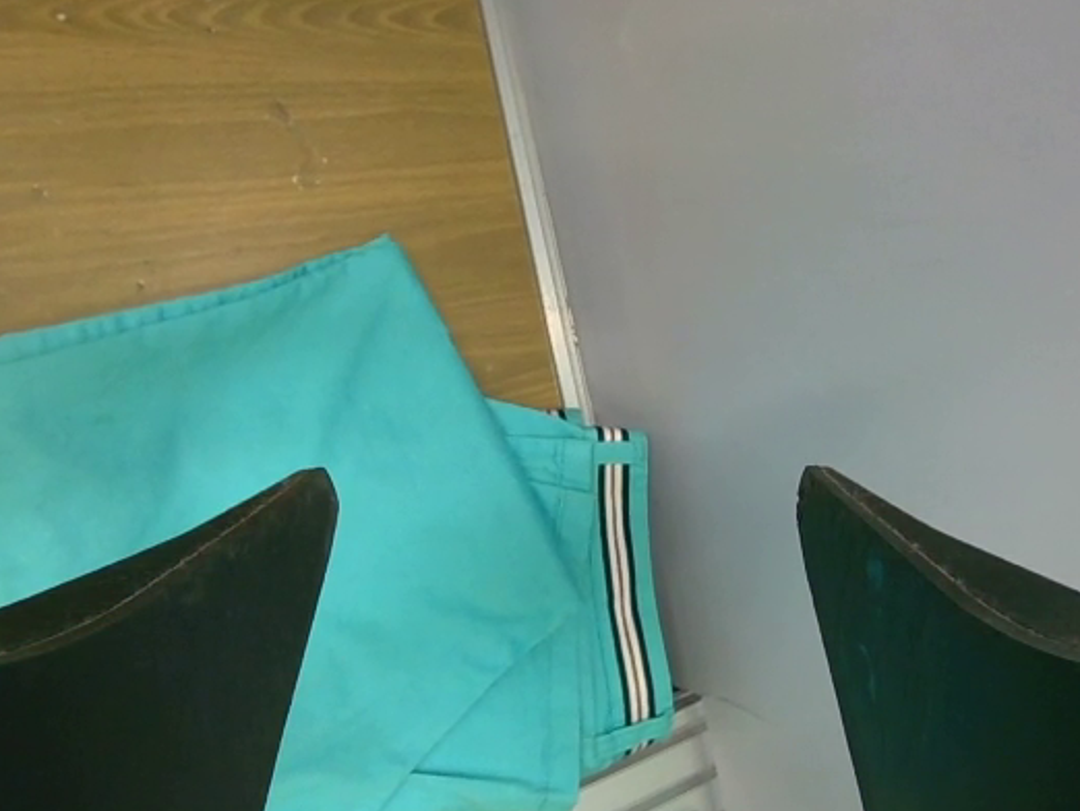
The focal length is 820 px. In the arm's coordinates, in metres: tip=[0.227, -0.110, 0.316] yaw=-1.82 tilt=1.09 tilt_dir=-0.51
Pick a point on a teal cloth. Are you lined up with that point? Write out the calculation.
Teal cloth: pixel (458, 704)
Spot straight below the gripper: (323, 501)
Error right in the image ≈ 0.065 m
Error up in the image ≈ -0.101 m
Image right, in the arm's axes = (cos(yaw), sin(yaw)) = (cos(-1.82), sin(-1.82)) = (-0.247, -0.969)
Image up, in the arm's axes = (-sin(yaw), cos(yaw)) = (0.969, -0.247)
Move = error right · image right + error up · image up = 0.065 · (-0.247, -0.969) + (-0.101) · (0.969, -0.247) = (-0.114, -0.038) m
Goal = tip + move = (0.227, -0.110) + (-0.114, -0.038) = (0.113, -0.148) m
Length of the move = √((-0.114)² + (-0.038)²) = 0.120 m
Lined up (within 0.02 m)? 0.120 ≥ 0.02, so no
